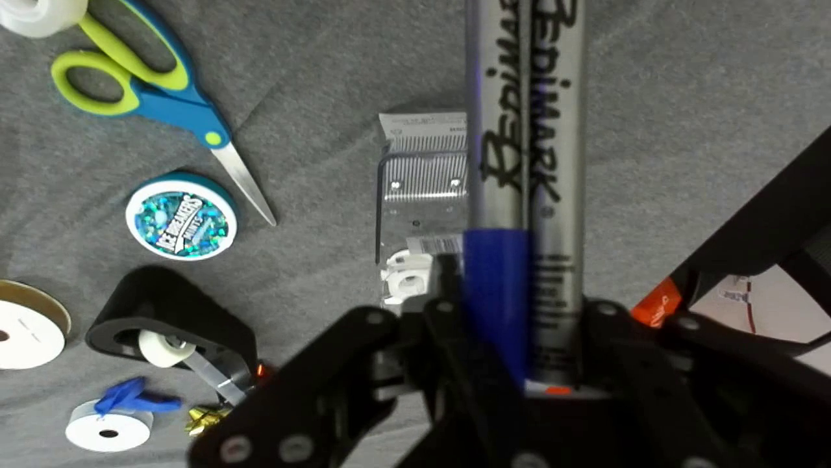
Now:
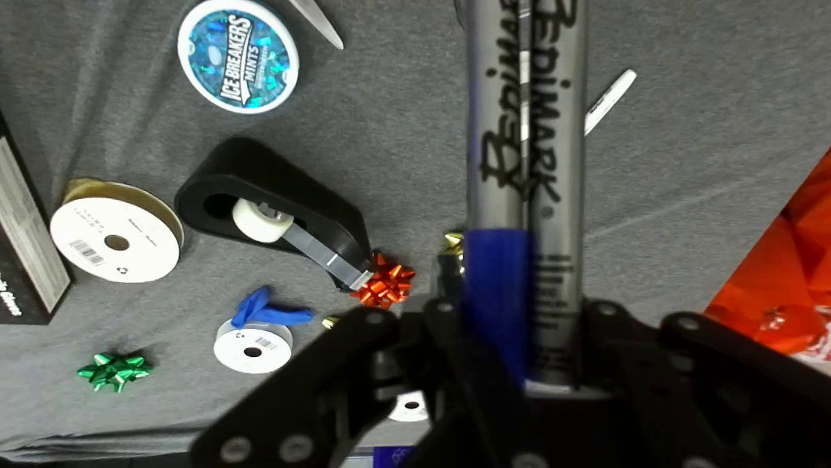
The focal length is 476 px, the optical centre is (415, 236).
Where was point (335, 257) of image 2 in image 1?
[226, 382]
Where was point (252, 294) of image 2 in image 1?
[125, 383]
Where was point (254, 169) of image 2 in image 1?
[170, 305]
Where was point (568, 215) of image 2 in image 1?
moved
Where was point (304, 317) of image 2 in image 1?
[172, 406]
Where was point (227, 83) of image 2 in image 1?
[165, 237]
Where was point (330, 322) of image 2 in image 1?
[198, 412]
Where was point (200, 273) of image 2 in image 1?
[75, 361]
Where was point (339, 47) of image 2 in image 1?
[272, 223]
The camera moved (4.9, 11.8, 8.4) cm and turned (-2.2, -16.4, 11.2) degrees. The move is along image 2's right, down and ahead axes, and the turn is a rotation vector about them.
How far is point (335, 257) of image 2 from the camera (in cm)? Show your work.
Same point in image 1: (226, 382)
Lens distortion: small
Corrected for the turn = (226, 382) rotated by (2.2, 16.4, -11.2) degrees = (399, 373)
Parallax in y = 373 - 257 = 116 px
Pixels from centre = 373 - 236 = 137 px
Depth = (focal length * move down - pixels from centre * move ahead) / parallax = (476 * 11.8 - 137 * 8.4) / 116 = (5616.8 - 1150.8) / 116 = 4466 / 116 = 38.5 cm
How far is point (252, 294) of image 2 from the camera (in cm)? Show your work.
Same point in image 1: (125, 383)
Lens distortion: small
Corrected for the turn = (125, 383) rotated by (2.2, 16.4, -11.2) degrees = (316, 383)
Parallax in y = 383 - 294 = 89 px
Pixels from centre = 383 - 236 = 147 px
Depth = (focal length * move down - pixels from centre * move ahead) / parallax = (476 * 11.8 - 147 * 8.4) / 89 = (5616.8 - 1234.8) / 89 = 4382 / 89 = 49.2 cm
